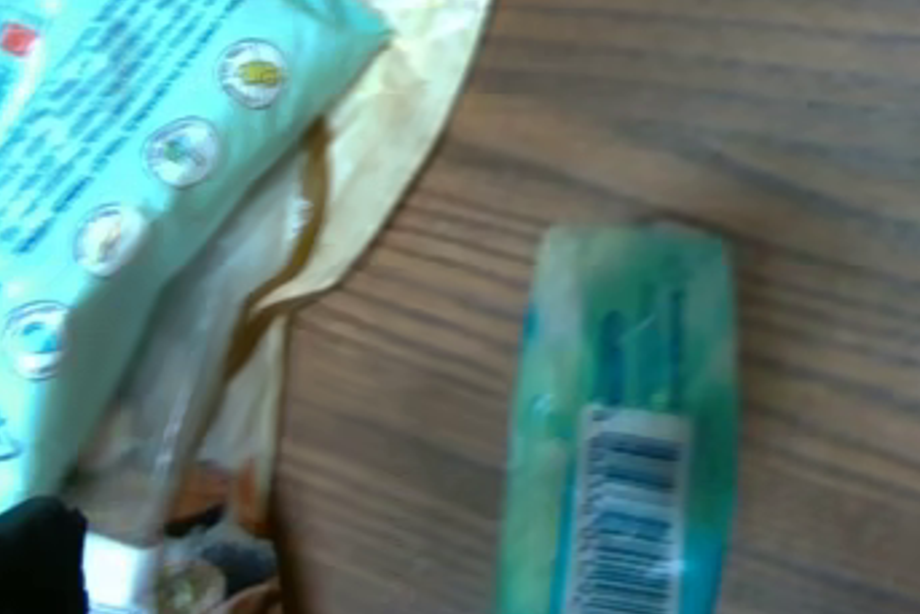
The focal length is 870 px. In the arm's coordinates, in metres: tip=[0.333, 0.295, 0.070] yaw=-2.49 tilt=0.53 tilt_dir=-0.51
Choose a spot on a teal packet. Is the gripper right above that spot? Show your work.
Teal packet: pixel (623, 443)
Going straight down, the gripper lands at: (589, 484)
Offset right in the picture: about 0.005 m
Offset up in the picture: about 0.006 m
Picture right, in the arm's axes = (cos(yaw), sin(yaw)) = (cos(-2.49), sin(-2.49)) = (-0.795, -0.606)
Picture up, in the arm's axes = (-sin(yaw), cos(yaw)) = (0.606, -0.795)
Move = offset right * picture right + offset up * picture up = 0.005 * (-0.795, -0.606) + 0.006 * (0.606, -0.795) = (0.000, -0.008) m
Goal = tip + move = (0.333, 0.295) + (0.000, -0.008) = (0.333, 0.287) m
Length of the move = sqrt(0.000^2 + (-0.008)^2) = 0.008 m
Lined up (within 0.02 m)? 0.008 < 0.02, so yes
